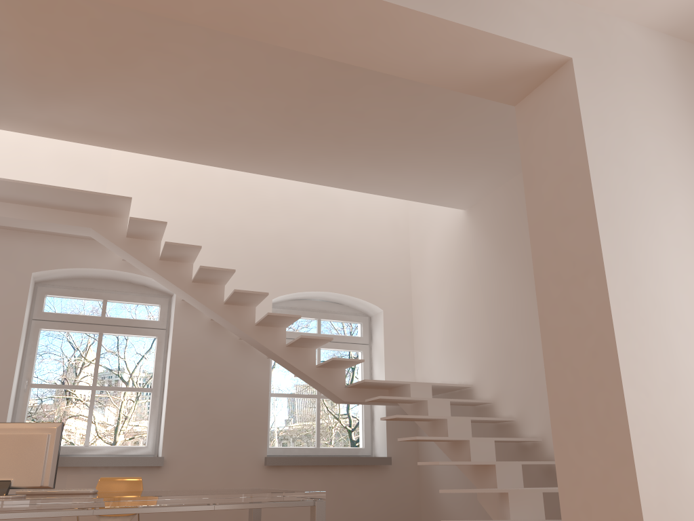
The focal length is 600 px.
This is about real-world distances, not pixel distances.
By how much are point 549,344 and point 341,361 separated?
8.17 ft

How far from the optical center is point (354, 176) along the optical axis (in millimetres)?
5438

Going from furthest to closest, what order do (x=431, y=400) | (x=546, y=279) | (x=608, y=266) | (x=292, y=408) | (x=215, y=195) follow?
(x=292, y=408) → (x=215, y=195) → (x=431, y=400) → (x=546, y=279) → (x=608, y=266)

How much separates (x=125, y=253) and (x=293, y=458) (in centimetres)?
252

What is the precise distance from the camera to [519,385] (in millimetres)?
5070

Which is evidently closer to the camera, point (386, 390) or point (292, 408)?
point (386, 390)

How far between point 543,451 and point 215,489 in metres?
2.55

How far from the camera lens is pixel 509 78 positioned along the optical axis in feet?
11.3

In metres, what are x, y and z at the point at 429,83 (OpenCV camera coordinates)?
(0.48, -1.02, 3.47)

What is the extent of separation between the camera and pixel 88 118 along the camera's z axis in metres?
4.52

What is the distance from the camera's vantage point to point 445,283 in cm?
638

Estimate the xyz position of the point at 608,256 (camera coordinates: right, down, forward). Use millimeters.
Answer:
(1263, -21, 2905)

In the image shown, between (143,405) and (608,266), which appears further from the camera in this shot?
(143,405)

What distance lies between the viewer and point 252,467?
5.78 metres

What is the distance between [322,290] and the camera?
663cm

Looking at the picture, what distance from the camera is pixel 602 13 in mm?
3494

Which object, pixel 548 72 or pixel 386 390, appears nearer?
pixel 548 72

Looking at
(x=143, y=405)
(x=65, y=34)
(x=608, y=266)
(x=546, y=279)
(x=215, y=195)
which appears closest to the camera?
(x=608, y=266)

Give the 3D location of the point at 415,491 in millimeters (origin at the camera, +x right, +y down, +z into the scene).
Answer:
(725, 2434, 6338)

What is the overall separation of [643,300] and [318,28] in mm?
2085

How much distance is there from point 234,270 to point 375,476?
272 centimetres

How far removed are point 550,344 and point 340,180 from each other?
2.88 m

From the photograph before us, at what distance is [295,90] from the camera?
4204 millimetres
